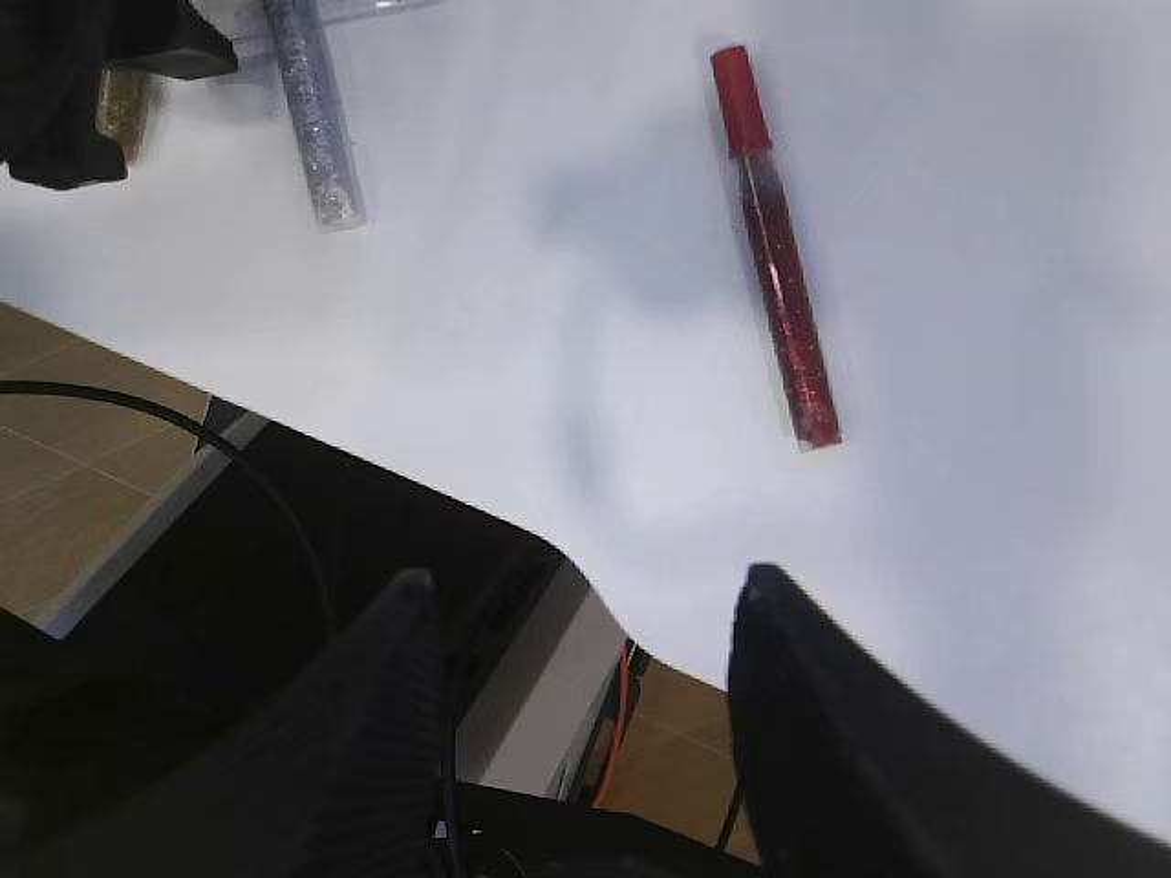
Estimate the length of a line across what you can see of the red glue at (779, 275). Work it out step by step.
Physical size ≈ 12.9 cm
Endpoints: (725, 47), (820, 446)
Size in the image = √((820 − 725)² + (446 − 47)²) = 410 px
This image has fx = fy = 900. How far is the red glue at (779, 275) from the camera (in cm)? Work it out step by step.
Distance from the camera = focal length × physical size / size in the image = 900 × 12.9 / 410 = 28.3 cm
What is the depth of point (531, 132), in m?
0.302
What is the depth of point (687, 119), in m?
0.295
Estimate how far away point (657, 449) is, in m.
0.310
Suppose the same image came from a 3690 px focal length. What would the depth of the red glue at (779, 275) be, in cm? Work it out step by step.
Distance from the camera = focal length × physical size / size in the image = 3690 × 12.9 / 410 = 116.1 cm
